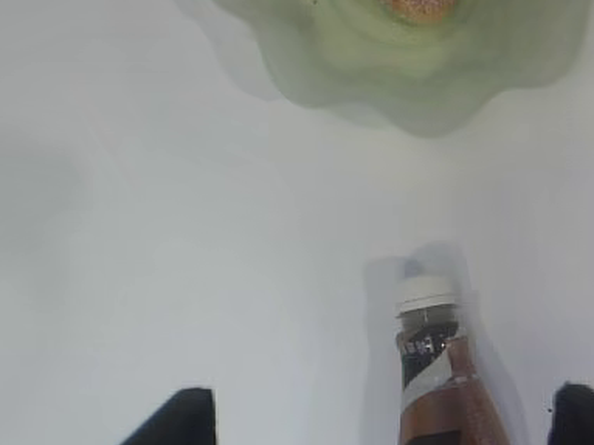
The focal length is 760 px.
- distance from camera to the surface at (x=61, y=354): 43.5 centimeters
- distance from the surface at (x=495, y=233) to the surface at (x=278, y=151): 13.3 centimeters
- the surface at (x=427, y=25) / the surface at (x=475, y=441) distance: 22.6 centimeters
- more remote of the surface at (x=475, y=441) and the surface at (x=495, y=233): The surface at (x=495, y=233)
- Euclidean distance the surface at (x=160, y=163) to the surface at (x=22, y=95): 8.9 centimeters
